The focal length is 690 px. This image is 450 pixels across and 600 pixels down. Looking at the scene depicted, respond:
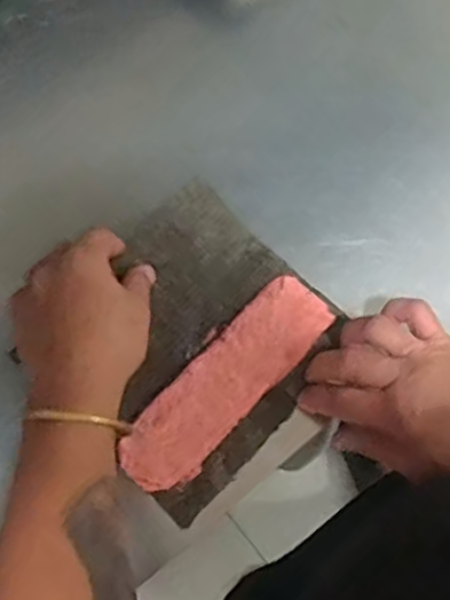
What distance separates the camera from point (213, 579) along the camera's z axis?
4.043ft

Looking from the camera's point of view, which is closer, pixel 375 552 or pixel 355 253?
pixel 375 552

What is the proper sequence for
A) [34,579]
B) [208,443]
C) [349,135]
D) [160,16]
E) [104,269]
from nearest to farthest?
1. [34,579]
2. [104,269]
3. [208,443]
4. [160,16]
5. [349,135]

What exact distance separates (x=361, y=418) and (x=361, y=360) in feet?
0.13

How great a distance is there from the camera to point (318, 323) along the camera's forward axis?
529 mm

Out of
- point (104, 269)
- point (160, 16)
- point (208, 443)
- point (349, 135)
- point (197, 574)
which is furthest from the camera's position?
point (349, 135)

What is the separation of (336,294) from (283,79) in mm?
453

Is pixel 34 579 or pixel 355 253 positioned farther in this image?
pixel 355 253

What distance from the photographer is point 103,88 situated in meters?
0.66

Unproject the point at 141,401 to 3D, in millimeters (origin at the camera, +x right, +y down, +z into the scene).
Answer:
(-63, 77, 518)

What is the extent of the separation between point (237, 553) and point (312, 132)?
2.727 feet

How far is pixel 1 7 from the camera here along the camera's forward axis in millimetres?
608

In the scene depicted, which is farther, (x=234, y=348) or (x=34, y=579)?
(x=234, y=348)

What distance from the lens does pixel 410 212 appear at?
1.40 meters

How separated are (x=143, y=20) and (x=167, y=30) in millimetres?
25

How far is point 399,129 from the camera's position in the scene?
1.38 metres

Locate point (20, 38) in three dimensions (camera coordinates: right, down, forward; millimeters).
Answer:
(-185, -237, 619)

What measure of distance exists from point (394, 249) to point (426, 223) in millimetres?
81

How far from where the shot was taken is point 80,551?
339mm

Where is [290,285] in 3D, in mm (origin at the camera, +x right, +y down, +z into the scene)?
(52, -11, 541)

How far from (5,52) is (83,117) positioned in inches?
3.51

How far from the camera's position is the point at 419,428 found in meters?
0.45

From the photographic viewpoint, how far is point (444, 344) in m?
0.48
